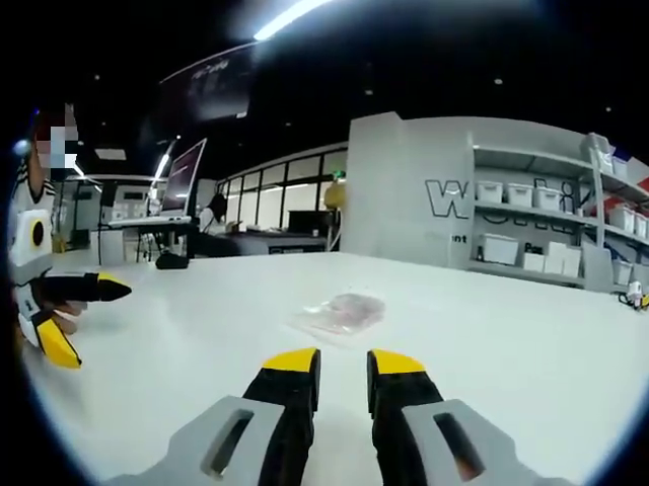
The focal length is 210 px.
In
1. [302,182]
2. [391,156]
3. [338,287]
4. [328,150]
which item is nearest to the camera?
[338,287]

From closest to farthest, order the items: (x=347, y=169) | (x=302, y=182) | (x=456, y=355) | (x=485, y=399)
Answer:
(x=485, y=399), (x=456, y=355), (x=347, y=169), (x=302, y=182)

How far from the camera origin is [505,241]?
1.614 m

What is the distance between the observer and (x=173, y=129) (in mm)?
498

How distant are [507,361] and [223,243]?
2.532m

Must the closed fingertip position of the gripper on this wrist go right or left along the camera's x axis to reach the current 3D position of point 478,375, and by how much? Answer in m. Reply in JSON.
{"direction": "right", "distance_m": 0.122}

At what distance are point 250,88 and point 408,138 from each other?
254.0 cm

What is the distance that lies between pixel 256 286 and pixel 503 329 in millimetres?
447

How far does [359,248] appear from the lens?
9.195 ft

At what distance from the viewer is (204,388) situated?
0.379 feet

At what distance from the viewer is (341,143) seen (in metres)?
3.477

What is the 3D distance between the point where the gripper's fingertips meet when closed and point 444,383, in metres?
0.102

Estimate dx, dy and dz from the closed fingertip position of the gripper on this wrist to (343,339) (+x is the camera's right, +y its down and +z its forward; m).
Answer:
(-0.004, 0.043, 0.102)

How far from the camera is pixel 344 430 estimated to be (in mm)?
101

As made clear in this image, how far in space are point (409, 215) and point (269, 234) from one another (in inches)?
67.27

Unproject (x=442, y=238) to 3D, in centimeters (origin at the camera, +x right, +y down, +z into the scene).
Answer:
(58.4, -7.7, 109.2)

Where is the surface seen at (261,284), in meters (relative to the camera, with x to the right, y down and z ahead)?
(-0.155, 0.065, 0.422)

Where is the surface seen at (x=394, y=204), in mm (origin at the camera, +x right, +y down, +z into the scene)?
(717, -597, 2552)

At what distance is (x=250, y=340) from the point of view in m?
0.203

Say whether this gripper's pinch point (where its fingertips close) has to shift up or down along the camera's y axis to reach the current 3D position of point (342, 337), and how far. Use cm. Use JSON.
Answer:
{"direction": "down", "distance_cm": 4.3}

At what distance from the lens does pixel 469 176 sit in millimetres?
2097

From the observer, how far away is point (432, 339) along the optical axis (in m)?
0.230

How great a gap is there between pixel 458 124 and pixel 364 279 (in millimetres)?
2726

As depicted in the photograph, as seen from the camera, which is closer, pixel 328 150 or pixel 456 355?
pixel 456 355

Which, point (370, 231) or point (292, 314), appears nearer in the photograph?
point (292, 314)

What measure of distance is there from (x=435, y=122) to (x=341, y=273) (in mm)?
2716

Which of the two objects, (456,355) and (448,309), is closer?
(456,355)
